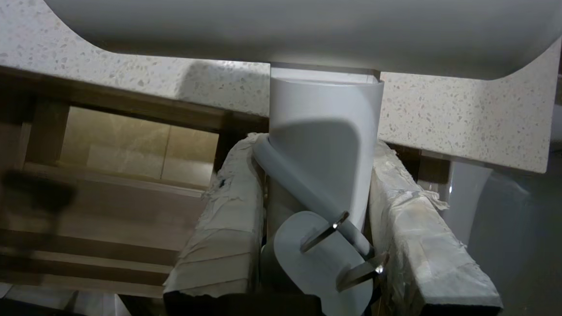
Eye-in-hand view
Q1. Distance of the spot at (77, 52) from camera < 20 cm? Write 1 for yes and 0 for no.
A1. 0

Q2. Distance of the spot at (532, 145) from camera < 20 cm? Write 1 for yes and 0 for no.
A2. 0

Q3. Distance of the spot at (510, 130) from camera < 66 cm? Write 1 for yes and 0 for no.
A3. 1

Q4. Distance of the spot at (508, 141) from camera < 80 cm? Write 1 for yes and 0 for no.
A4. 1

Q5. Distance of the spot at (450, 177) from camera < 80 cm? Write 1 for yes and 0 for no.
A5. 1

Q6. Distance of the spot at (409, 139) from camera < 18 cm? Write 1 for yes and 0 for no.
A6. 0

